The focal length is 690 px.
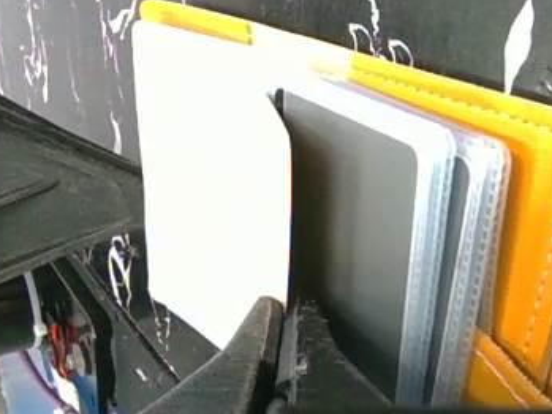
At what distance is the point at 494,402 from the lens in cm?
11.7

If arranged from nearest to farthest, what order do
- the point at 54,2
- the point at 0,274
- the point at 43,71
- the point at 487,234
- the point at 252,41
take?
the point at 487,234, the point at 252,41, the point at 0,274, the point at 54,2, the point at 43,71

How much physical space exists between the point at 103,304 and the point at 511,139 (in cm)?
28.4

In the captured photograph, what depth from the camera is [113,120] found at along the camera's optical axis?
286mm

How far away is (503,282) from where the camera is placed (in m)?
0.116

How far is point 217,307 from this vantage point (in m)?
0.182

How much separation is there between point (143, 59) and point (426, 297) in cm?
11.9

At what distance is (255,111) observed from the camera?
0.496ft

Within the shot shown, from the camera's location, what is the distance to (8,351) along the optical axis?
410 mm

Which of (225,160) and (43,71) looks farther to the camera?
(43,71)

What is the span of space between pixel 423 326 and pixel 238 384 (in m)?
0.040

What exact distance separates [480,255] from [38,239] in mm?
162

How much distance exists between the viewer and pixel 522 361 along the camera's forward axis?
11.5 centimetres

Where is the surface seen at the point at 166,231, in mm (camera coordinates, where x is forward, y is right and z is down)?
(205, -32, 7)

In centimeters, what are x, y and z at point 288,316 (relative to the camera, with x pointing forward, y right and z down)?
(13.8, 0.3, 2.2)

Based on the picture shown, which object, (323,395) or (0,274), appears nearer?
(323,395)

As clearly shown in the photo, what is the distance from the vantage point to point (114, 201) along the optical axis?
228mm

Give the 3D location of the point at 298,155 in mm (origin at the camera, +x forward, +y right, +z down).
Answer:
(144, 5, -11)

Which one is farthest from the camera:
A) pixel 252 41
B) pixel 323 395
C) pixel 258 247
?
pixel 252 41

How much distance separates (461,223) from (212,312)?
0.092 m

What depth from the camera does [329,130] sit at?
0.435 ft

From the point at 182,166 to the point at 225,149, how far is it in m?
0.026

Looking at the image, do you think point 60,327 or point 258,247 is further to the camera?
point 60,327
